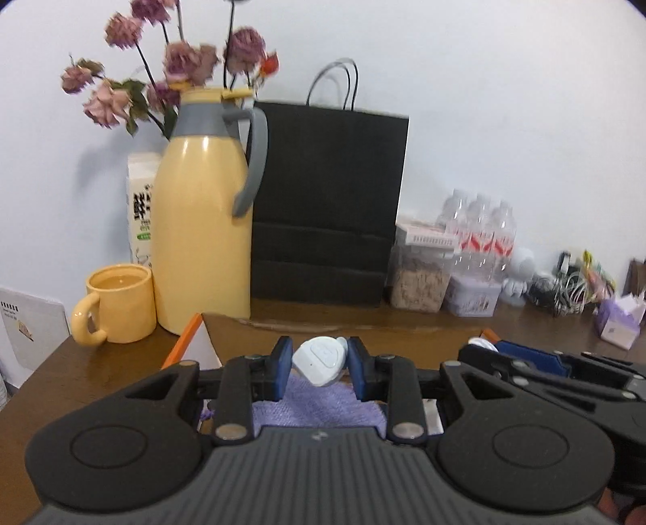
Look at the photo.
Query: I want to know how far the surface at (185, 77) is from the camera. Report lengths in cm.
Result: 30.8
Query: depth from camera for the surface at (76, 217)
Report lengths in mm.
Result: 547
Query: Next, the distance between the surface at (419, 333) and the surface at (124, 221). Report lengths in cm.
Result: 62.5
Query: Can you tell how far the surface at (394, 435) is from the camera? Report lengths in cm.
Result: 5.9
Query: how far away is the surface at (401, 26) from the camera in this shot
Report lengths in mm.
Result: 458
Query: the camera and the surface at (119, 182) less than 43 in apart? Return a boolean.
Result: True
